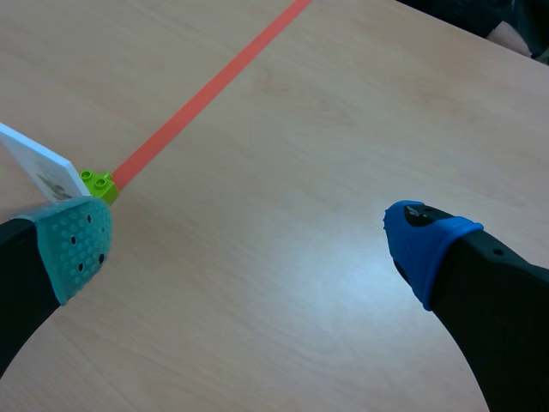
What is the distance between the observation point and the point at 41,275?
85 millimetres

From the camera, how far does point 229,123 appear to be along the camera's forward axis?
380 millimetres

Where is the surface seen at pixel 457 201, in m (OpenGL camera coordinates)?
(0.198, 0.004, -0.370)

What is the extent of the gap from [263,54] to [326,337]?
1.167 feet

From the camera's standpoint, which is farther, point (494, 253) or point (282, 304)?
point (282, 304)

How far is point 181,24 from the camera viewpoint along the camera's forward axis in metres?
0.453

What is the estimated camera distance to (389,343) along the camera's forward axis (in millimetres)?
285

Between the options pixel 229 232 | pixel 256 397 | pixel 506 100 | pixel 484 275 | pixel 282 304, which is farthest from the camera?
pixel 506 100

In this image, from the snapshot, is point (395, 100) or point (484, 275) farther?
point (395, 100)

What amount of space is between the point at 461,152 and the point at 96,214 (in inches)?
16.30

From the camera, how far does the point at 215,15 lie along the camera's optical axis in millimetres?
471

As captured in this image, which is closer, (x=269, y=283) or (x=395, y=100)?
(x=269, y=283)

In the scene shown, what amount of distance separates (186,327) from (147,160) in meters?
0.173

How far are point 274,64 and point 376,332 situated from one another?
34.0 cm

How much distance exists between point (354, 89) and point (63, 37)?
37.1 cm

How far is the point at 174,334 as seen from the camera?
0.881 ft

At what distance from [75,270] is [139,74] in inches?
14.41

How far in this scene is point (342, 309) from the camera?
295 millimetres

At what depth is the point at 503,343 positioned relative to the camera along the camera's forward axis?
0.068 meters

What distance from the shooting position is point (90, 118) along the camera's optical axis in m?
0.358

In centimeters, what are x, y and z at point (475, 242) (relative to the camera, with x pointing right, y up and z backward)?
(4.6, -0.9, -7.8)

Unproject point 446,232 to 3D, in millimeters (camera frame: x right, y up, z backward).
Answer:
(41, -7, -83)

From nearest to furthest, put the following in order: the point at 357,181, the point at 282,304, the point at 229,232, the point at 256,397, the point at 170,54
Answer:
1. the point at 256,397
2. the point at 282,304
3. the point at 229,232
4. the point at 357,181
5. the point at 170,54
